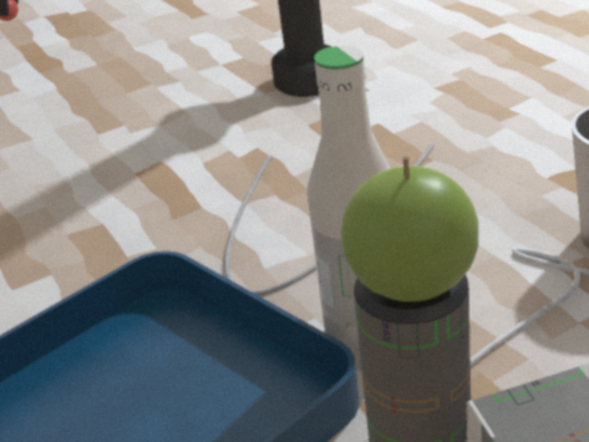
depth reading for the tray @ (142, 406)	0.681 m
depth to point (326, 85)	0.584 m
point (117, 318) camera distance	0.769 m
